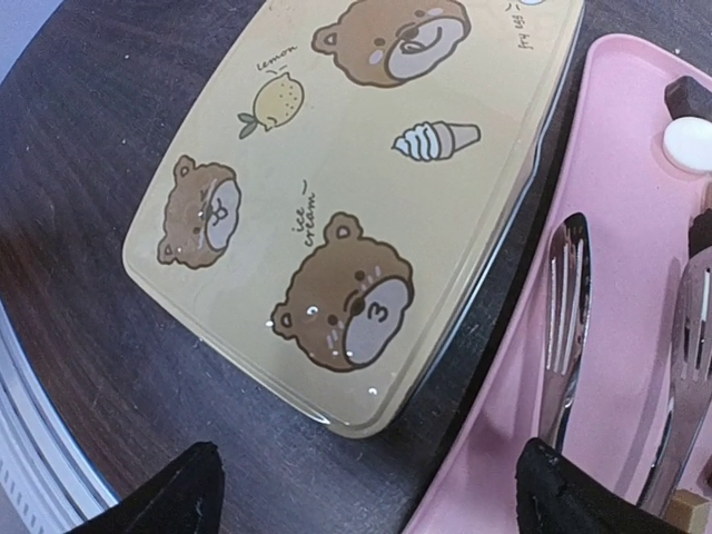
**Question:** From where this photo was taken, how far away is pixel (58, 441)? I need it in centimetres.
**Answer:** roughly 17.1 centimetres

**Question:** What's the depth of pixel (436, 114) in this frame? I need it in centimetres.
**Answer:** roughly 10.4 centimetres

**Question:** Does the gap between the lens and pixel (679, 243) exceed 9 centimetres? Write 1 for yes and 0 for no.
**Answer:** 1

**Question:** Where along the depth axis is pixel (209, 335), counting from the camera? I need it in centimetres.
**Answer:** roughly 11.0 centimetres

